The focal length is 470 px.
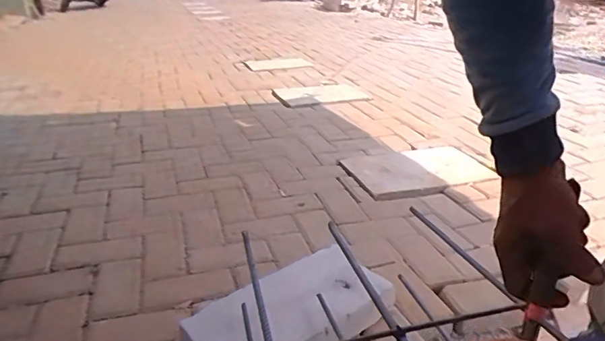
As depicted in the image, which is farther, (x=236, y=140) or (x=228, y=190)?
(x=236, y=140)

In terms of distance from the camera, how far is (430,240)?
1.273 meters

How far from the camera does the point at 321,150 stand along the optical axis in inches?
72.34

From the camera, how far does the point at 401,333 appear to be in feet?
1.783

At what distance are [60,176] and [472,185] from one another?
142.0cm

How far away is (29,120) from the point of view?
223.0 cm

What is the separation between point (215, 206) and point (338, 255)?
0.546 metres

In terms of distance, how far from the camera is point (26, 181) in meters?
1.624

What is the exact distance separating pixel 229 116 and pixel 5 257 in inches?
49.22

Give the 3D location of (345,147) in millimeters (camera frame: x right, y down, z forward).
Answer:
(174, -90, 1866)

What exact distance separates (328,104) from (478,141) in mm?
809

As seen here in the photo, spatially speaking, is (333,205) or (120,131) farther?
(120,131)

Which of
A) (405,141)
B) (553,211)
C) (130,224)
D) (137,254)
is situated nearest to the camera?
(553,211)

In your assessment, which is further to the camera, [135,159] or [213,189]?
[135,159]

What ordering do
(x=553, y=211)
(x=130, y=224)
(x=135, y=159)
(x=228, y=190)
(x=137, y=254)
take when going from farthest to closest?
(x=135, y=159) → (x=228, y=190) → (x=130, y=224) → (x=137, y=254) → (x=553, y=211)

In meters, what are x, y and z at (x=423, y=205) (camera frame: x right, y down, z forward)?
(0.382, 0.110, 1.476)

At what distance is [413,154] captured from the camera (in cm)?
181.3

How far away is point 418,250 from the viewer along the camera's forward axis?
4.039 ft

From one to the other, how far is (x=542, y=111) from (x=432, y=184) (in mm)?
1228

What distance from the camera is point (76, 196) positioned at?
1489mm

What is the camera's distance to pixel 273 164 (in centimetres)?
167.9

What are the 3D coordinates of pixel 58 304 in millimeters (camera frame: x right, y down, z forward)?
(-534, 295, 1024)

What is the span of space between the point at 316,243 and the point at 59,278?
63.2 centimetres
